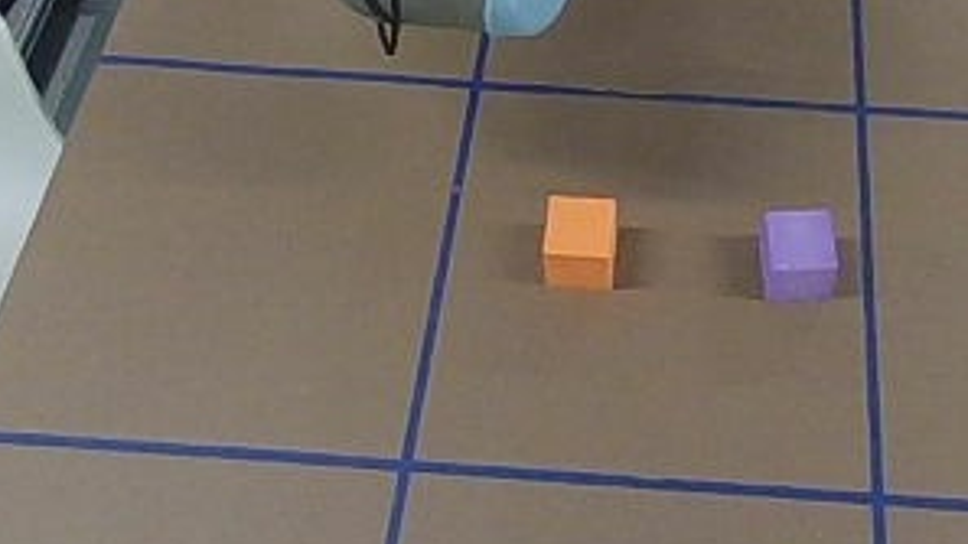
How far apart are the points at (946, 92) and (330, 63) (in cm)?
64.4
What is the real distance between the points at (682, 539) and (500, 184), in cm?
38.6
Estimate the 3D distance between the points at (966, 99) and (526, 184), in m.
0.460
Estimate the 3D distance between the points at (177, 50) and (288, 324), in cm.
36.0
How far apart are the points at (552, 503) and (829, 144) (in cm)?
44.7
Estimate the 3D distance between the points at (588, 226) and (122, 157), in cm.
48.4
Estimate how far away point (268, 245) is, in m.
1.143
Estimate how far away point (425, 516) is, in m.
0.997
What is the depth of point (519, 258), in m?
1.130
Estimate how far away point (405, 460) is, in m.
1.024
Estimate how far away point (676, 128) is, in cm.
122.0
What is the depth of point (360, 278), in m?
1.118
